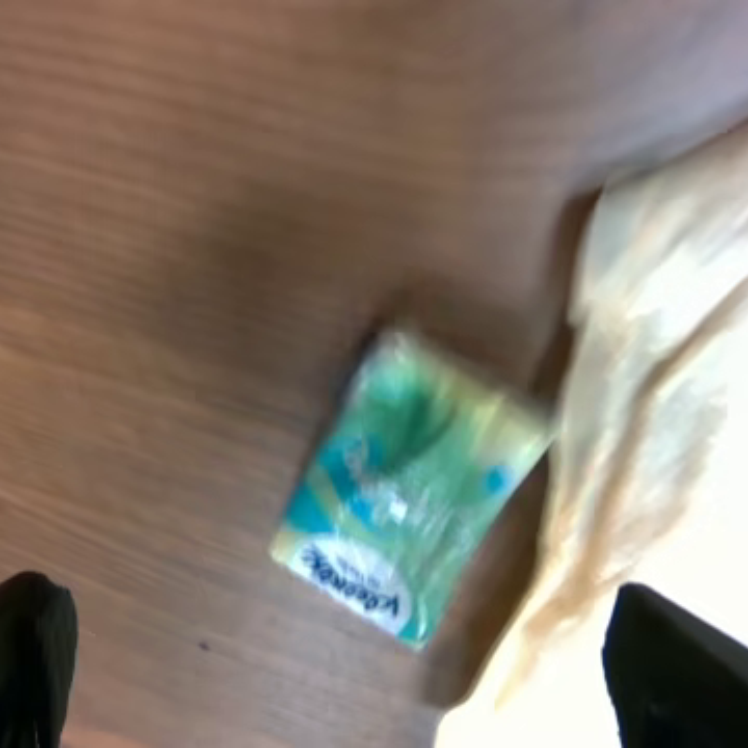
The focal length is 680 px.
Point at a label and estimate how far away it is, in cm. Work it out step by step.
Position in the image: (339, 564)
Opposite edges: (306, 542), (410, 610)
Size in the image = sqrt((410 - 306)**2 + (610 - 542)**2) = 124 px
True size ~ 3.3 cm
Distance = focal length * true size / size in the image = 680 * 3.3 / 124 = 18.1 cm
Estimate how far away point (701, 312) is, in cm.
14.0
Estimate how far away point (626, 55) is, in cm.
15.7
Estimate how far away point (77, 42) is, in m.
0.187
